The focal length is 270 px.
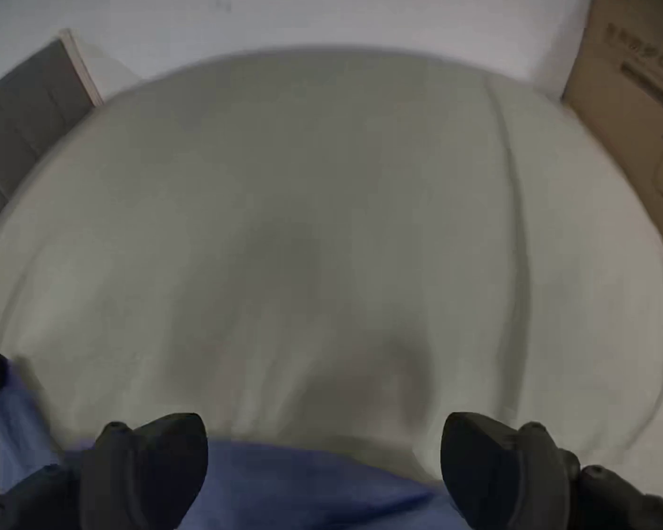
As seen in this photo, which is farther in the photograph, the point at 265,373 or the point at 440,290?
the point at 440,290

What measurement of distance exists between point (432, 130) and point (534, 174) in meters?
0.11

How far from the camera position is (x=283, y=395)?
0.12 metres

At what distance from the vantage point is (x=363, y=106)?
0.849 ft

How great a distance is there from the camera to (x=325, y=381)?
11.8cm

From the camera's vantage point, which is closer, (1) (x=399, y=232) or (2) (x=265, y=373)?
(2) (x=265, y=373)

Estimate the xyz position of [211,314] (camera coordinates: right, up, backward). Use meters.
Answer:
(-0.068, -0.027, -0.139)

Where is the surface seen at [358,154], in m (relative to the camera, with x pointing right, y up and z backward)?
(0.022, 0.091, -0.209)

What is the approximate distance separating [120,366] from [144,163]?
0.22 meters

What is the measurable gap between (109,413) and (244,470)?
0.10 m

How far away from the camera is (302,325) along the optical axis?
13.4 cm

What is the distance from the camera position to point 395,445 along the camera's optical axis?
0.10 meters

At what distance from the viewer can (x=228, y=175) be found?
203 mm

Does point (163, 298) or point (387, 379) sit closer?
point (387, 379)

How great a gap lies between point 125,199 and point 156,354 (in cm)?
17.0

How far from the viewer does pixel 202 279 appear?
0.496 feet

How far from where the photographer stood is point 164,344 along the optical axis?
0.425 feet

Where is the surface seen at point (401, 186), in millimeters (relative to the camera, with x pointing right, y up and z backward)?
(50, 57, -187)

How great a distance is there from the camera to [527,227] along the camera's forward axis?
16.7cm

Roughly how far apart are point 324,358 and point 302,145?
0.18m

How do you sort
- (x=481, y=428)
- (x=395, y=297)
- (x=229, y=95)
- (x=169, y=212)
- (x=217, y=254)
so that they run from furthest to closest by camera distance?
(x=229, y=95) > (x=169, y=212) > (x=217, y=254) > (x=395, y=297) > (x=481, y=428)

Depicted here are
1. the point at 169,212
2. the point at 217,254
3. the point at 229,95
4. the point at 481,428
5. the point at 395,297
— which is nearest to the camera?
the point at 481,428

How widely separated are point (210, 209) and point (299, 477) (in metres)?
0.18
